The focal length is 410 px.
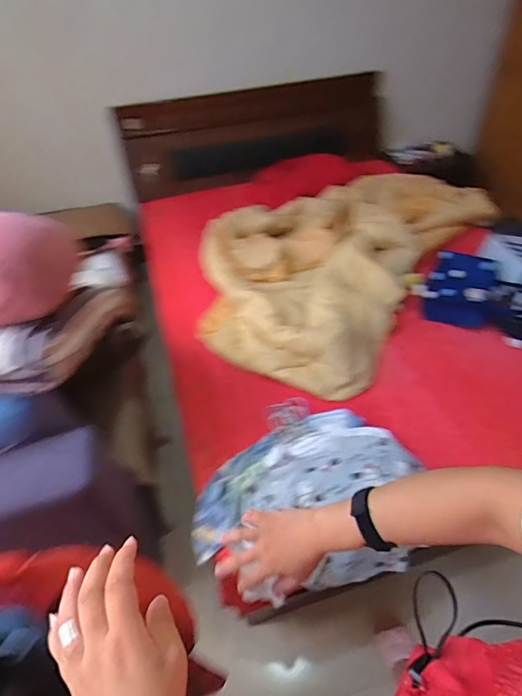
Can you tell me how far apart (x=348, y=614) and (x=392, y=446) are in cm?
59.5

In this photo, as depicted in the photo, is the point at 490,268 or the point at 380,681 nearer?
the point at 380,681

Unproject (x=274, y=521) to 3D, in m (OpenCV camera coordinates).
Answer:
(0.019, 0.238, 0.558)

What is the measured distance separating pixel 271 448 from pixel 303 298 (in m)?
0.702

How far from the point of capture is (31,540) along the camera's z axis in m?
0.827

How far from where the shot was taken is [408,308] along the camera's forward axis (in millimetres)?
1547

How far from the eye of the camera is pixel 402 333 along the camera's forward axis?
145.0cm

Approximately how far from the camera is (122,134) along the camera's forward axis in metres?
2.320

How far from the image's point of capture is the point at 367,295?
1.571 m

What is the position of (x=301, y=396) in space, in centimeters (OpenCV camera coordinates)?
(12.5, 15.1, 125.8)

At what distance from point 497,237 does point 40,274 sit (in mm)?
1822

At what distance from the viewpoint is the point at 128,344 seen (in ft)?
4.040

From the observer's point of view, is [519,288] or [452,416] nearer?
[452,416]

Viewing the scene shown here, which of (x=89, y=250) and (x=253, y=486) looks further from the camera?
(x=89, y=250)

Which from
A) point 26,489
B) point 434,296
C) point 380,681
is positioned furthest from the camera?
point 434,296

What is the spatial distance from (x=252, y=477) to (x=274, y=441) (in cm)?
12.2

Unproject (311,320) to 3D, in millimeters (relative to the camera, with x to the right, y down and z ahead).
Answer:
(167, -92, 1343)

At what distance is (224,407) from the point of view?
4.110 feet

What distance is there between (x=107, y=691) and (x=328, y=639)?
45.46 inches

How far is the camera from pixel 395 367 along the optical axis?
1.342m

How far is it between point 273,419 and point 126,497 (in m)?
0.431

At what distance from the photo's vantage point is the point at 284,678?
3.821ft

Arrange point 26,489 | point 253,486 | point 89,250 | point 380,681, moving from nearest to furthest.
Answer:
point 26,489, point 253,486, point 380,681, point 89,250
